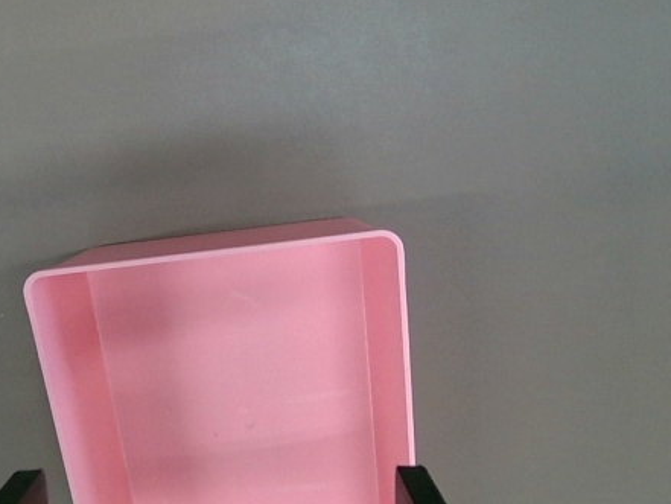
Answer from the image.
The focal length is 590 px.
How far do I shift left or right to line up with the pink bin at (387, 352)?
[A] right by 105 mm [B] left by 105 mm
[A]
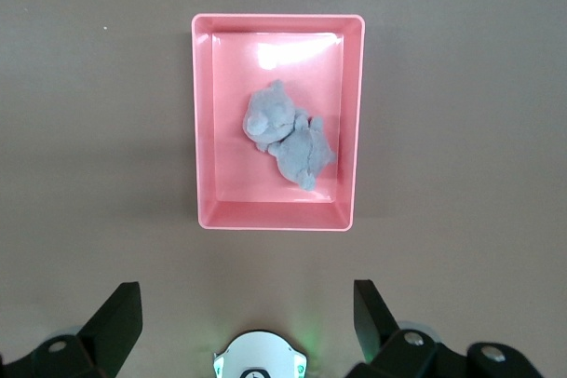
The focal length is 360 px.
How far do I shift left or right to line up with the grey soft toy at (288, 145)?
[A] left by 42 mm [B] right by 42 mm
[B]
